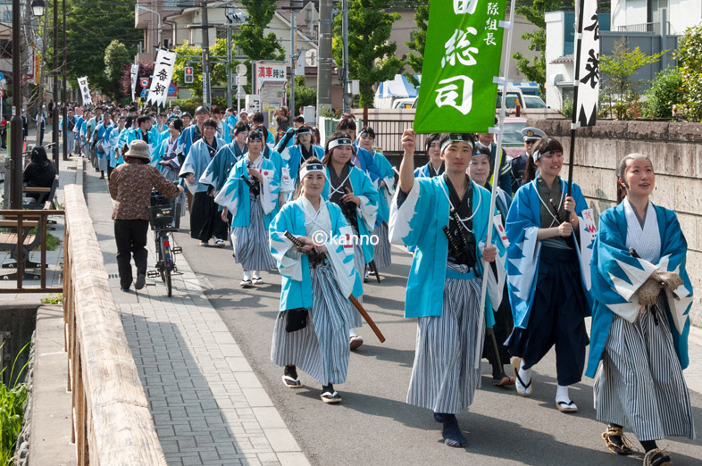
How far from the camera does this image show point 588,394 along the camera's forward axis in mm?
8245

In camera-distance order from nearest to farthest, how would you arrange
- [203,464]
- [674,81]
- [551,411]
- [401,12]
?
1. [203,464]
2. [551,411]
3. [674,81]
4. [401,12]

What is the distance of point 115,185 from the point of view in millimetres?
12146

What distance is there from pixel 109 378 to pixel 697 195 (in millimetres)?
8279

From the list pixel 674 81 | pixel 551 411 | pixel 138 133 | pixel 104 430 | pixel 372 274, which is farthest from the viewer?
pixel 138 133

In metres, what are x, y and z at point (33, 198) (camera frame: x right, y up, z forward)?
(-4.33, 0.47, 14.75)

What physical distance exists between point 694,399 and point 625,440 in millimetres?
1389

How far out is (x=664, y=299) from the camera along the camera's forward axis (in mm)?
6343

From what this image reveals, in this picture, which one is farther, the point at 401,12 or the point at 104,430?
the point at 401,12

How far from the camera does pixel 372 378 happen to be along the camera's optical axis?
863 centimetres

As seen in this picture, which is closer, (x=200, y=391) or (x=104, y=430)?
(x=104, y=430)

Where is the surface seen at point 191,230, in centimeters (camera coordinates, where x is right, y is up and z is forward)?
(-254, 4, 1722)

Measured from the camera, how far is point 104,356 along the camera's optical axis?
3.63 m

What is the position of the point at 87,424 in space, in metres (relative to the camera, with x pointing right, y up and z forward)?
(-0.91, -0.66, 3.74)

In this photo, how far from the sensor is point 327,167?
37.2 feet

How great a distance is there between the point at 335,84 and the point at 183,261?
5071 centimetres

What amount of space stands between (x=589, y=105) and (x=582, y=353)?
74.6 inches

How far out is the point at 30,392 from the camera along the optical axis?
7.88 m

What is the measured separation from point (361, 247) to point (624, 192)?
5.08 meters

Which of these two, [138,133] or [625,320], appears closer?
[625,320]

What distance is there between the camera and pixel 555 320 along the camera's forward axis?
7.70 meters

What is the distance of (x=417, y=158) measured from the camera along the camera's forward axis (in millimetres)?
31397

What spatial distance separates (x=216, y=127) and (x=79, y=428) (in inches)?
471
